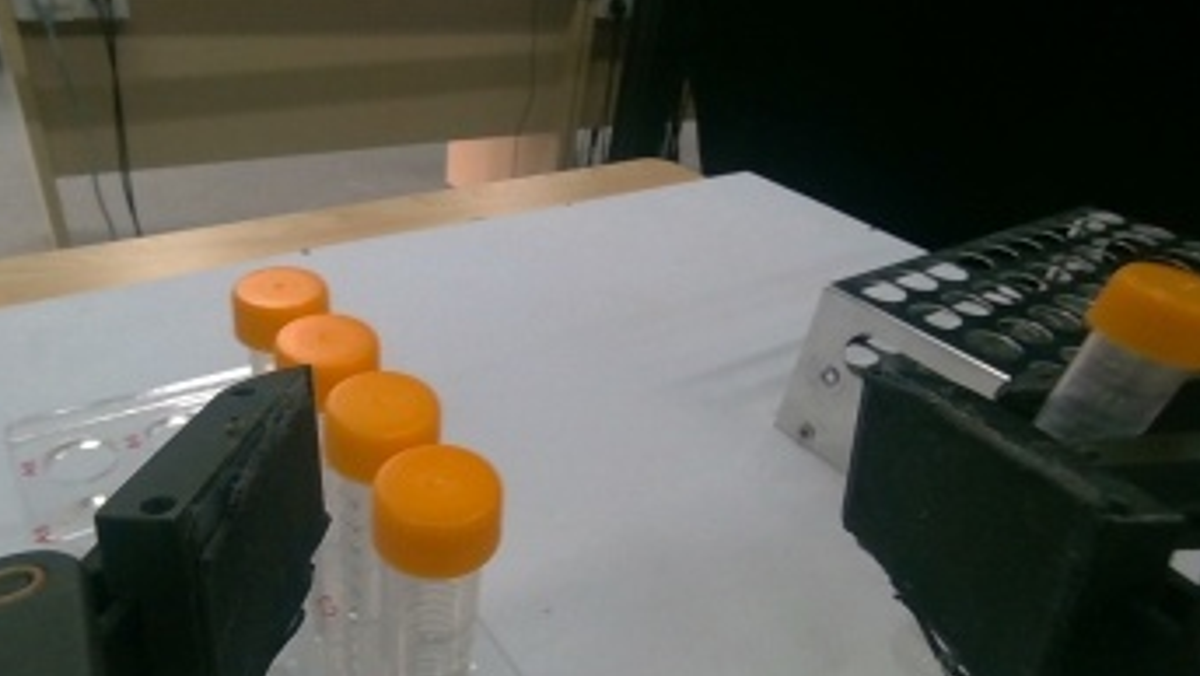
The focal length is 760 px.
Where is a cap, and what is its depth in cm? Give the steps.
Location: (439, 485)
Edge pixels: (439, 446), (439, 576)
Size in the image = 576 − 446 = 130 px
Physical size ≈ 2.1 cm
Depth = focal length × physical size / size in the image = 760 × 2.1 / 130 = 12.3 cm
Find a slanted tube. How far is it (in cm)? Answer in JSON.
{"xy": [1170, 320], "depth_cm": 12.6}
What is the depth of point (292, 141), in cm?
155.1
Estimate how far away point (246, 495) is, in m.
0.076
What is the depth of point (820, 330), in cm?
31.7
